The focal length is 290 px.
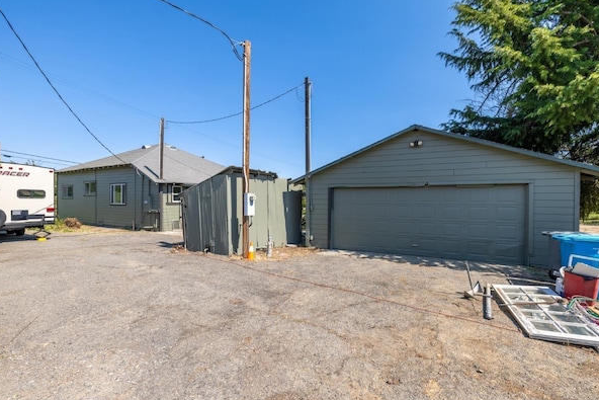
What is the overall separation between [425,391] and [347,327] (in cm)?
129

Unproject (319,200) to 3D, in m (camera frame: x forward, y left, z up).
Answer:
(9.82, -0.66, -0.01)

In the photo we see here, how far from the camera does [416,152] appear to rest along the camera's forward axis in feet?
27.5

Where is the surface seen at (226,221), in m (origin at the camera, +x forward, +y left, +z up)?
(8.18, 2.06, -0.60)

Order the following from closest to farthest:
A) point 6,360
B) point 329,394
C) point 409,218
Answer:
point 329,394 < point 6,360 < point 409,218

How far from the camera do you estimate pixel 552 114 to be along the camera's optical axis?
6.60 metres

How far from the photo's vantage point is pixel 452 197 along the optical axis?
25.9 feet

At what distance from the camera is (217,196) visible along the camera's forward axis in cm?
840

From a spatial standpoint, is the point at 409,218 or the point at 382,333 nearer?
the point at 382,333

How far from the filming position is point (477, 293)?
462cm

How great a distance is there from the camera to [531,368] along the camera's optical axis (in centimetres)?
260

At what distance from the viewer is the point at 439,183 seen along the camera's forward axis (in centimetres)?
799

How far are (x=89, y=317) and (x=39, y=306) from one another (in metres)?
1.09

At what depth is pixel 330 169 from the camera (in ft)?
31.7

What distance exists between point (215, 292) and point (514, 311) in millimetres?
4450

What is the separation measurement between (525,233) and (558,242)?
68.9 inches

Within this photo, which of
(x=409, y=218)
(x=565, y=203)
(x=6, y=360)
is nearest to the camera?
(x=6, y=360)

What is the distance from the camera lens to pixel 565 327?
3316mm

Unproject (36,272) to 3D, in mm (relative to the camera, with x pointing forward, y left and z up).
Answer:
(6170, 5541, -1543)

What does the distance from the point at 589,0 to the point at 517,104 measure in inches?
107

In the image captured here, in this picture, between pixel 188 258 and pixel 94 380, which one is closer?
pixel 94 380

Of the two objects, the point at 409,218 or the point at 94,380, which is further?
the point at 409,218

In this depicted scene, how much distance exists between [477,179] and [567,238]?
2917mm
